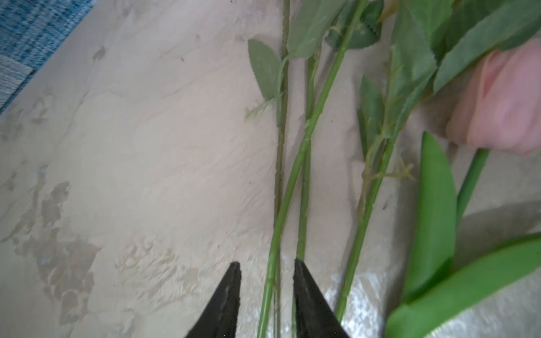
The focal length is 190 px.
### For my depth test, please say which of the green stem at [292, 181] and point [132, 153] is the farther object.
point [132, 153]

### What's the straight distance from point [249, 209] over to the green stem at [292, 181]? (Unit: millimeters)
41

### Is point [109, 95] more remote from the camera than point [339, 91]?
yes

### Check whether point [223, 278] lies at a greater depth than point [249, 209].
no

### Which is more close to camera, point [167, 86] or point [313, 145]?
point [313, 145]

